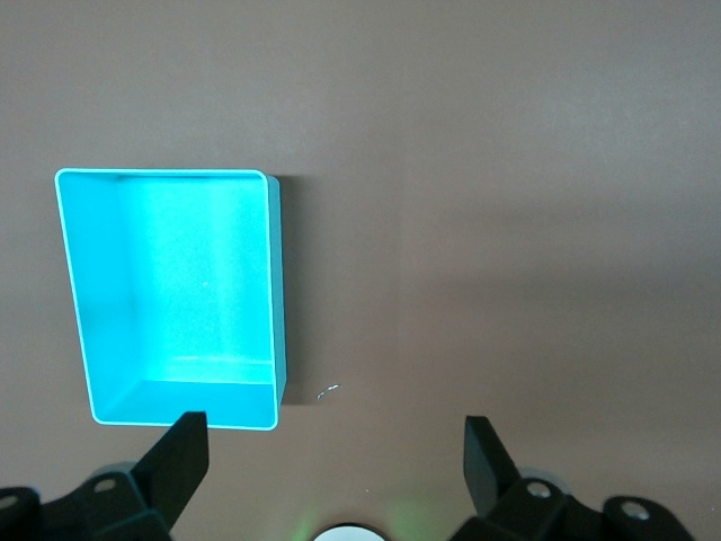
Report the depth value at the spot at (665, 176).
1: 0.335m 2: 0.558m 3: 0.201m 4: 0.931m
2
how far away is the spot at (336, 335) from the spot at (219, 198)
1: 0.413m 2: 0.247m
2
Which has the lower depth value, the spot at (14, 301) or the spot at (480, 52)?
1: the spot at (480, 52) 2: the spot at (14, 301)
1
So how far away from us is the spot at (272, 391) in this picture?
1: 0.638m 2: 1.099m
1
Find the real distance, not the image one, between the spot at (665, 176) and the spot at (272, 391).
1: 0.607m 2: 0.996m
1
So how far away from us is the spot at (336, 335) in this picture?
1: 1.425m 2: 0.944m 3: 0.626m 4: 0.415m
3
Kindly provide the distance between the spot at (480, 52) and the spot at (626, 184).
1: 0.390m 2: 0.254m 3: 0.165m
2
